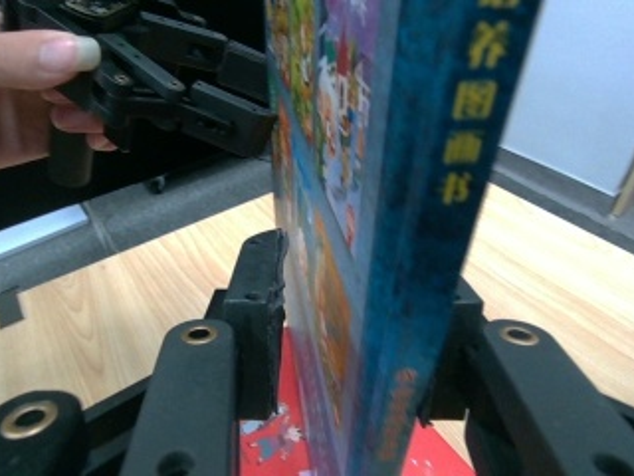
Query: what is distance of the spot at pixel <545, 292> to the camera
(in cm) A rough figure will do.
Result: 40
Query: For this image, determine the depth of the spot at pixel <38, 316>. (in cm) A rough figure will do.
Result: 38
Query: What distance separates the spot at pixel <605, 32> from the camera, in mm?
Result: 1254
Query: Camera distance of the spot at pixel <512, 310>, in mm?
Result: 382
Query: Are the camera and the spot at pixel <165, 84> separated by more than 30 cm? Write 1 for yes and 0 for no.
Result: 0
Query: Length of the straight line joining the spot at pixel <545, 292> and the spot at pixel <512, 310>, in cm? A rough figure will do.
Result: 4
